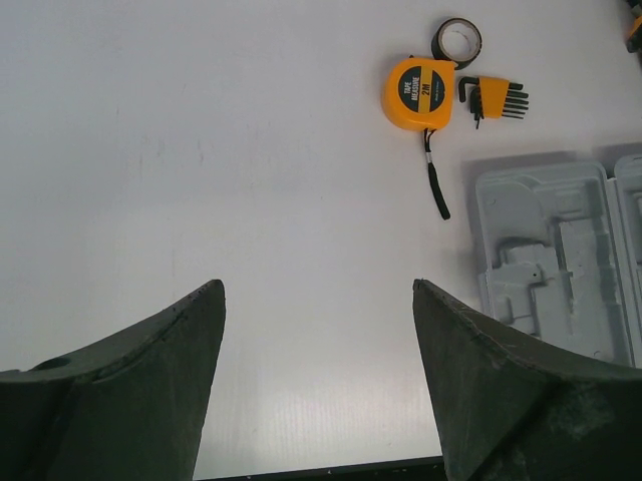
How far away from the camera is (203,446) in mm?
308

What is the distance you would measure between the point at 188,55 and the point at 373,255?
0.749 feet

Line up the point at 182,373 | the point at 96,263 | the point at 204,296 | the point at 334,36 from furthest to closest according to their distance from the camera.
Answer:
the point at 334,36, the point at 96,263, the point at 204,296, the point at 182,373

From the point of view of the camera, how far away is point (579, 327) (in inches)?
13.19

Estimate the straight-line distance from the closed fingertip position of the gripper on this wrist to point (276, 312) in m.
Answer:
0.18

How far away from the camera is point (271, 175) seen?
1.068ft

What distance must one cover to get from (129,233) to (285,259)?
126 millimetres

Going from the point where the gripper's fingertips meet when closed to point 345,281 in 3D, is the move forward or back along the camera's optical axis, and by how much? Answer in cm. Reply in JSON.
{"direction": "forward", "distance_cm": 17.8}

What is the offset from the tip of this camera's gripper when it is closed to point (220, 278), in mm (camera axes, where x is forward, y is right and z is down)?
(168, -82, 11)

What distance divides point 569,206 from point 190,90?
0.34 meters

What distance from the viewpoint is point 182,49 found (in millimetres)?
323

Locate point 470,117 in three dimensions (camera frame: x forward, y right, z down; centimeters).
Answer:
(34.7, 13.1, -11.1)

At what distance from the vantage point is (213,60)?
0.33 meters

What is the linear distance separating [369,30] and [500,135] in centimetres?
14.9

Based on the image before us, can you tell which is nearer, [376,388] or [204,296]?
[204,296]

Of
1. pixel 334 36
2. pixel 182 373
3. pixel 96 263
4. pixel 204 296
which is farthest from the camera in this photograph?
pixel 334 36

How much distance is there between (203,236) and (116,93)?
13.7 cm

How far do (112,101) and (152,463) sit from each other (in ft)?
1.02

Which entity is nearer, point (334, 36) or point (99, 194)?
point (99, 194)

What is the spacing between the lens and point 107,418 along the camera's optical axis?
0.225ft

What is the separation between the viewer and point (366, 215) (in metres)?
0.33

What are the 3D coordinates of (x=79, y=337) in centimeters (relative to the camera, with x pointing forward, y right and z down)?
(30.3, -19.2, 7.5)

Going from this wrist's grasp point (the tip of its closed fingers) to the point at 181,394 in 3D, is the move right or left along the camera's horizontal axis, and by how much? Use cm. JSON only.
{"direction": "left", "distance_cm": 3.6}

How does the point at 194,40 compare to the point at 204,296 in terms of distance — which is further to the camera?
the point at 194,40

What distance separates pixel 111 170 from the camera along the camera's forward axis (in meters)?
0.31

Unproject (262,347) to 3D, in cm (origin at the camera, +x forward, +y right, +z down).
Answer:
(31.7, -5.0, 8.6)

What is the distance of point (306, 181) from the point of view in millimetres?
328
